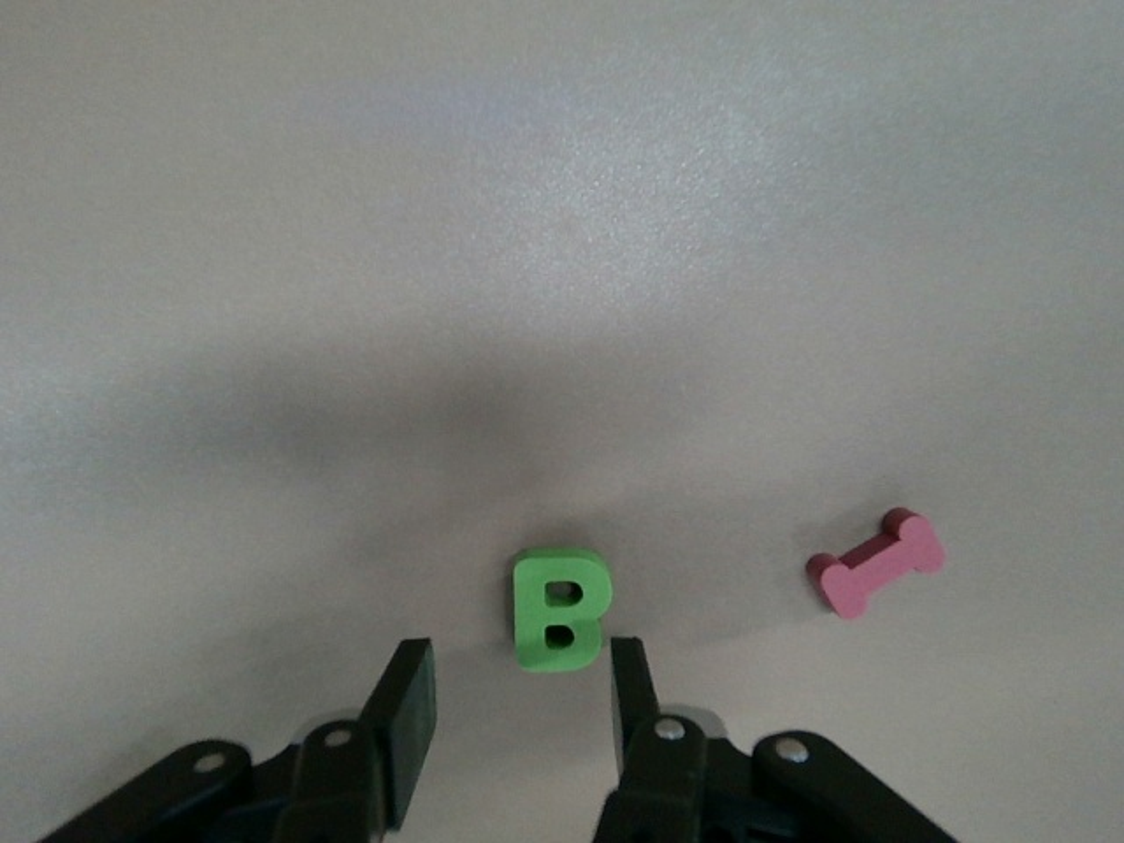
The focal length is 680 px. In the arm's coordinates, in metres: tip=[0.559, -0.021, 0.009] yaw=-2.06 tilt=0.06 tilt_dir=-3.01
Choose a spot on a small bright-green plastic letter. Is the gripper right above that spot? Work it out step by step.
Small bright-green plastic letter: pixel (564, 587)
Spot straight below the gripper: (521, 656)
Offset right in the picture ≈ 0.012 m
Offset up in the picture ≈ 0.016 m
Picture right, in the arm's axes = (cos(yaw), sin(yaw)) = (cos(-2.06), sin(-2.06)) = (-0.470, -0.883)
Picture up, in the arm's axes = (-sin(yaw), cos(yaw)) = (0.883, -0.470)
Move = offset right * picture right + offset up * picture up = 0.012 * (-0.470, -0.883) + 0.016 * (0.883, -0.470) = (0.008, -0.018) m
New position = tip + move = (0.559, -0.021) + (0.008, -0.018) = (0.567, -0.039) m
Distance to move = sqrt(0.008^2 + (-0.018)^2) = 0.01970 m
Lined up (within 0.02 m)? 0.01970 < 0.02, so yes
